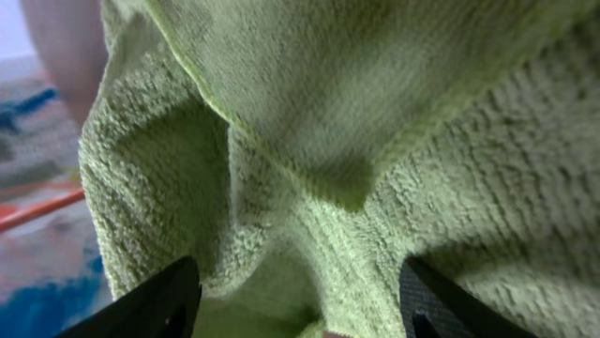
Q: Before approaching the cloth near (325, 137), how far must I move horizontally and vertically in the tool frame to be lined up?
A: 0.9cm right and 4.2cm up
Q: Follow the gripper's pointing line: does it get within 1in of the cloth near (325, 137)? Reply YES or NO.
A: NO
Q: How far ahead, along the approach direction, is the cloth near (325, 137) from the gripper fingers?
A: 1.4cm
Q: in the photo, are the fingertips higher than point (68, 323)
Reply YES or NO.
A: YES
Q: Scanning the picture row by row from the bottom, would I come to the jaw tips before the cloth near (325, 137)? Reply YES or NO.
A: YES
